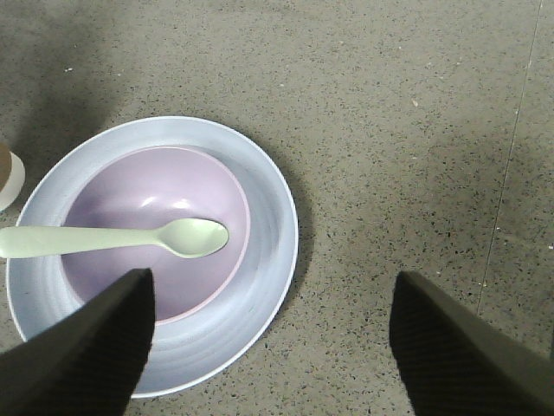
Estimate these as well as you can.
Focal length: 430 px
<question>Along the optical axis, what's the offset from the spot at pixel 119,285 to the spot at pixel 337,382?
A. 32.3 centimeters
B. 20.4 centimeters</question>
<answer>B. 20.4 centimeters</answer>
<question>Along the optical axis, what's the offset from the spot at pixel 9,242 to the spot at pixel 489,175?
A. 29.6 centimeters
B. 6.7 centimeters
C. 62.2 centimeters
D. 14.1 centimeters</question>
<answer>D. 14.1 centimeters</answer>
<question>Along the optical axis, what's the offset from the spot at pixel 498,371 to the spot at pixel 166,319?
A. 20.5 centimeters
B. 32.6 centimeters</question>
<answer>A. 20.5 centimeters</answer>
<question>Estimate depth: the spot at pixel 38,207.
A. 20.8 centimeters
B. 58.0 centimeters
C. 34.7 centimeters
D. 12.4 centimeters</question>
<answer>C. 34.7 centimeters</answer>
<question>How far is the spot at pixel 38,207 to the spot at pixel 489,175?
A. 105.2 centimeters
B. 38.1 centimeters
C. 22.9 centimeters
D. 63.3 centimeters</question>
<answer>B. 38.1 centimeters</answer>
